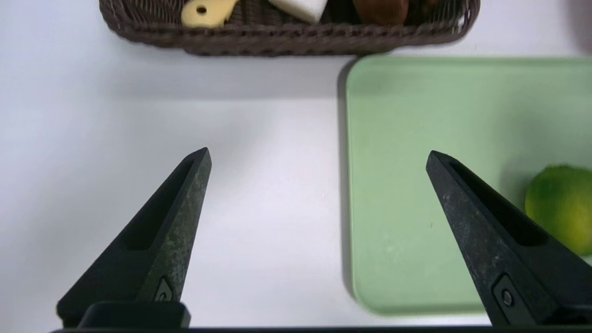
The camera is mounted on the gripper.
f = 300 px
From this vantage point, how far off is point (142, 99)? Roughly is fine.
Approximately 322 mm
How far is point (110, 177) from where the picture was taken? Roughly is fine.
Approximately 310 mm
Estimate the distance from the camera to point (321, 158). Roughly is fine.
Approximately 319 mm
Estimate the real-world distance between point (142, 99) and point (321, 158). Roughly is fine.
Approximately 204 mm
For this image, determine the depth of point (269, 85). Roughly is fine.
Approximately 328 mm
